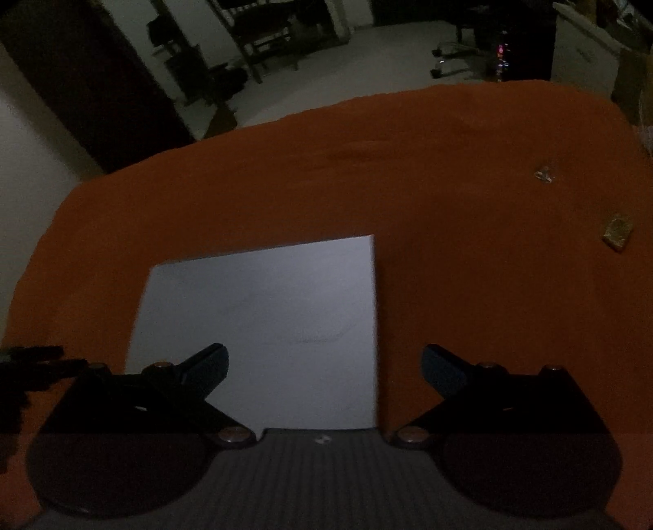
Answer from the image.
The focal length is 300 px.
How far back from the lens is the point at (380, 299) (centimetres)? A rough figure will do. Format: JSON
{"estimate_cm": 38}
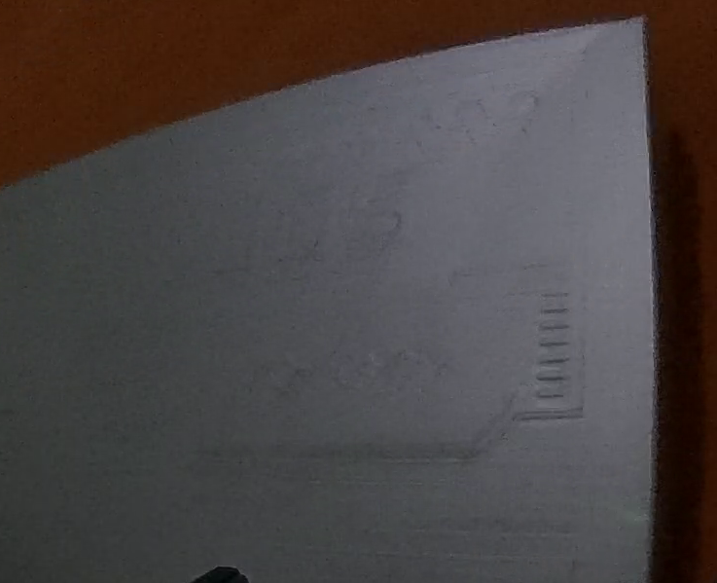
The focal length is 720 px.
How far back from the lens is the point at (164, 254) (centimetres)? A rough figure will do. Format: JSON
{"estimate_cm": 21}
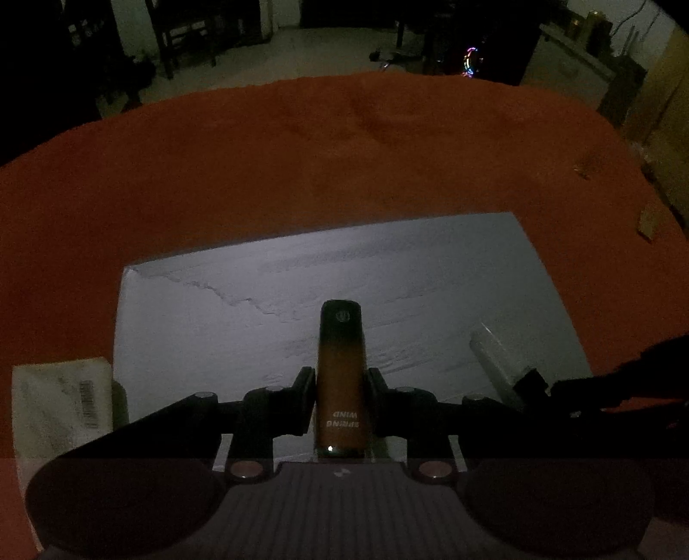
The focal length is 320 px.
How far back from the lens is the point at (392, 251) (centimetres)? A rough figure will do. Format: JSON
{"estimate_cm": 23}
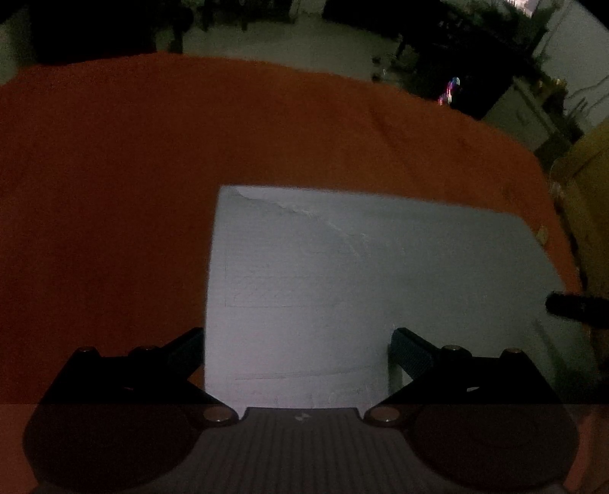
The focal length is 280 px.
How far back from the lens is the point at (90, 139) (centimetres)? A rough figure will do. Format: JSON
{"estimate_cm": 34}
